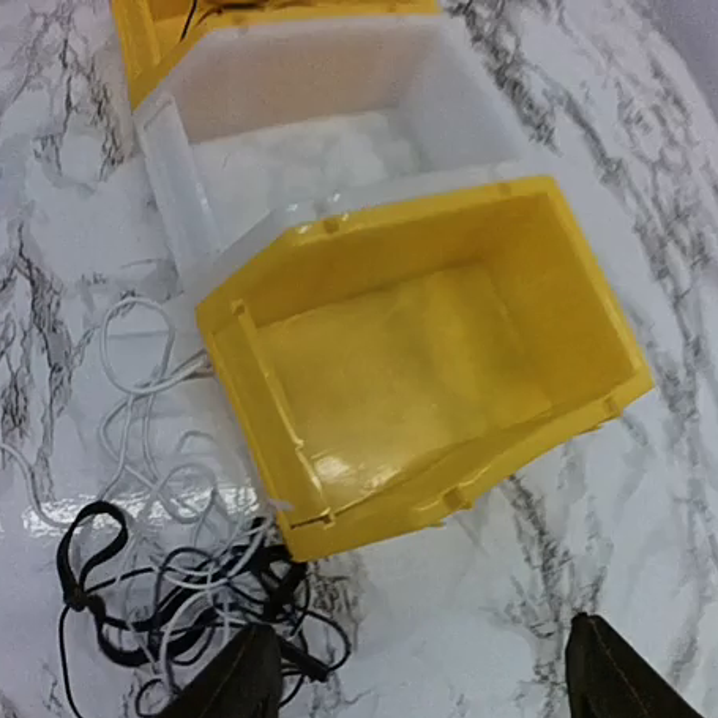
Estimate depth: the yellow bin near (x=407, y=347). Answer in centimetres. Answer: ~28.8 centimeters
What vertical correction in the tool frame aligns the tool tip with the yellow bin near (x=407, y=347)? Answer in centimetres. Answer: down 2.6 centimeters
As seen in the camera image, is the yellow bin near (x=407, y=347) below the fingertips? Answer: no
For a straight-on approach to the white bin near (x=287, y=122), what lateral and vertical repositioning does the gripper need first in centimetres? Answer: left 8.0 centimeters and up 9.4 centimeters
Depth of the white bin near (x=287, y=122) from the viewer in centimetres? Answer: ~29.8 centimeters
